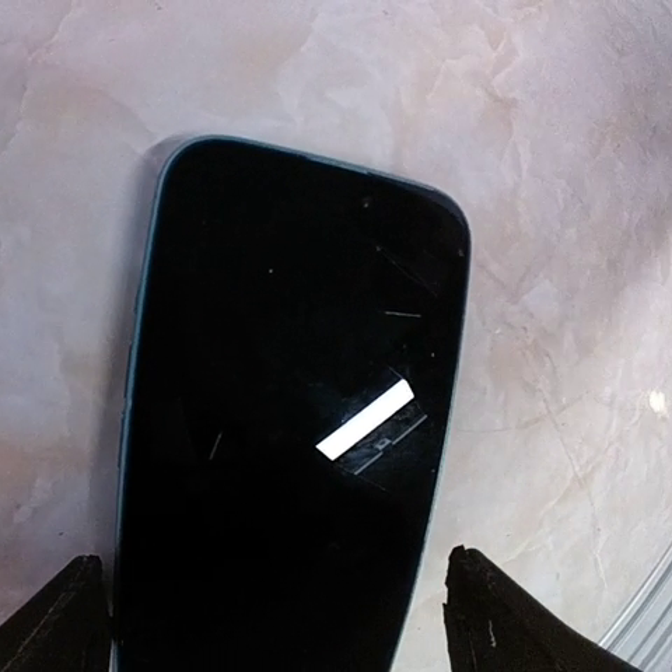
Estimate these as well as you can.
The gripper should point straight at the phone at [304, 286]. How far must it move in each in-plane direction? 6 mm to the right, 52 mm up
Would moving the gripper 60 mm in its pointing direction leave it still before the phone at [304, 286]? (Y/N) N
